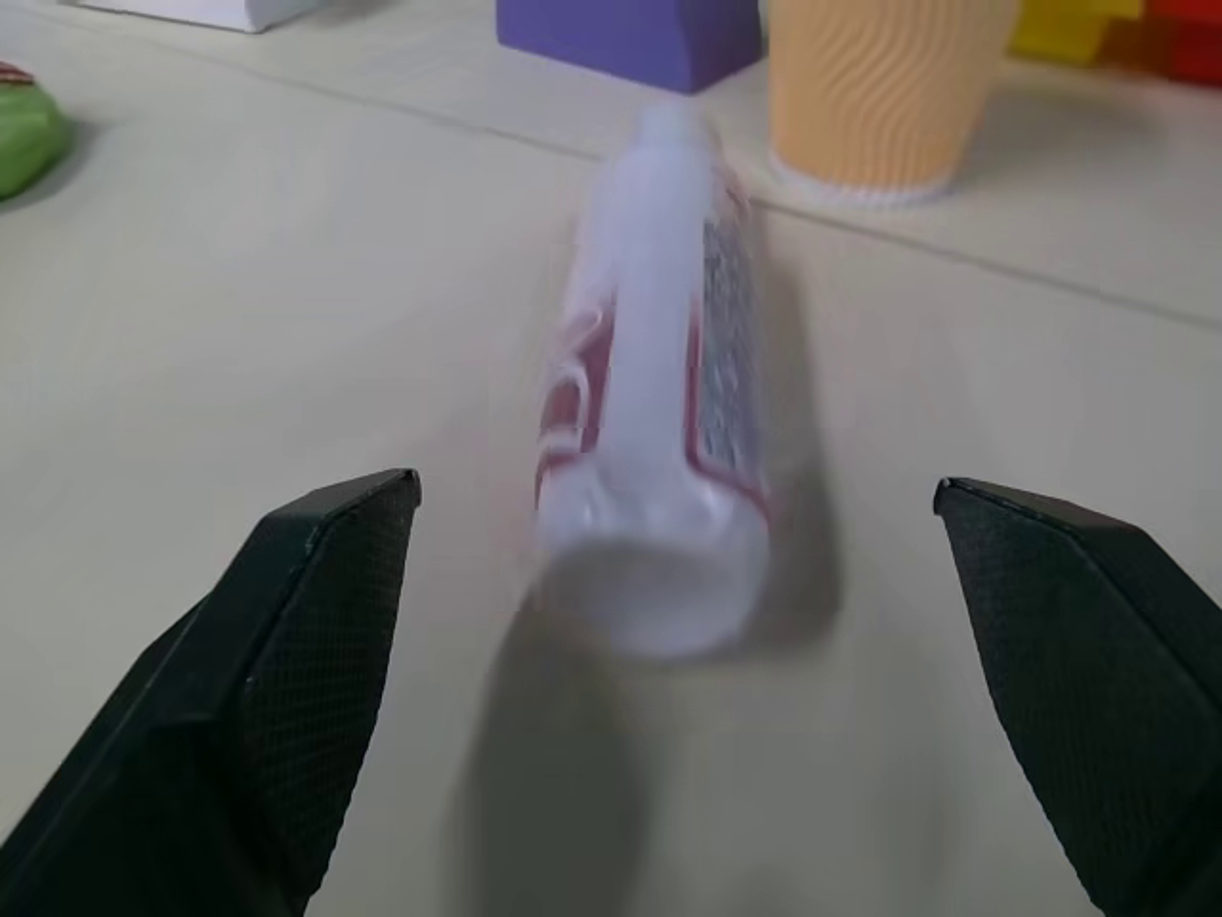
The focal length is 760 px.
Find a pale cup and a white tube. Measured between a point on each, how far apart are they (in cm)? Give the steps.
Pale cup: pixel (883, 85), depth ~ 20.3 cm
White tube: pixel (661, 411), depth ~ 11.1 cm
Difference in the image plane ~ 11.6 cm
Depth difference = 20.3 - 11.1 = 9.2 cm
Total distance = sqrt(difference in the image plane**2 + depth difference**2) = sqrt(11.6**2 + 9.2**2) = 14.8 cm
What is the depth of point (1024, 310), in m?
0.177
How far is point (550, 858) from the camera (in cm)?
9.6
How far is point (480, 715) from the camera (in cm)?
10.9
